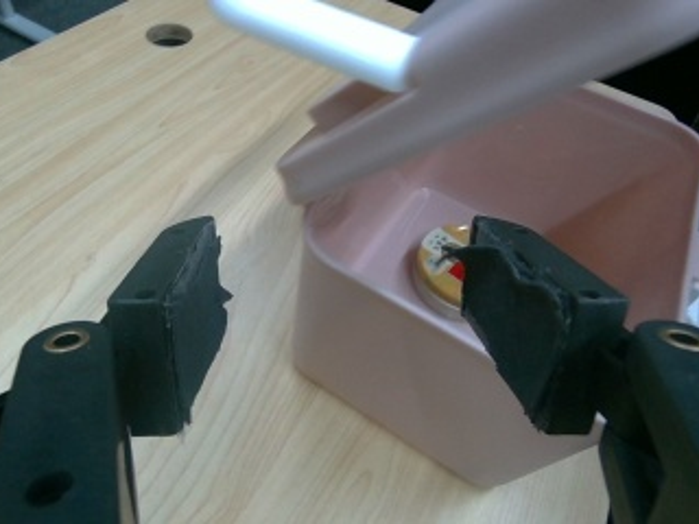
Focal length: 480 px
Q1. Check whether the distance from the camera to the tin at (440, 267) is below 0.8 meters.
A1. yep

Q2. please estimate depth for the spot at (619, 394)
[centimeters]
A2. ~7.5 centimeters

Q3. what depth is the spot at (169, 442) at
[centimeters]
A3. ~25.8 centimeters

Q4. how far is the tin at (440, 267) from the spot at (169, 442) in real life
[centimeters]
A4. ~20.5 centimeters

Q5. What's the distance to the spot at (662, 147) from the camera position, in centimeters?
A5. ~30.5 centimeters

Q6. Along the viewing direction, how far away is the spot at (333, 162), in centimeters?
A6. ~17.6 centimeters

